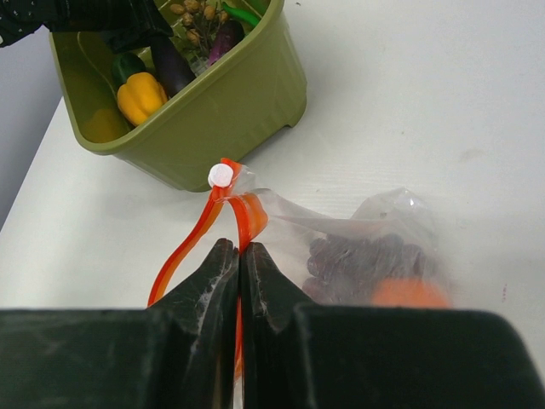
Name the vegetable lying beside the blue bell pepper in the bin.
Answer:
The bell pepper is yellow, not blue.
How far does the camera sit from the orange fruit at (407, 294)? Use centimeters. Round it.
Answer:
35
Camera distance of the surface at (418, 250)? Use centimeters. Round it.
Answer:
36
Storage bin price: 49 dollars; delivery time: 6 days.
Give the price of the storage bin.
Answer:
49 dollars
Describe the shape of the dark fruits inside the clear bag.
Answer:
Small and round
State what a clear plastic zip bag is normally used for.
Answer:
It is normally used for storing food or small items and keeping them sealed.
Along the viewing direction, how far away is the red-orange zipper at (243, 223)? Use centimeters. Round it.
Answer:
14
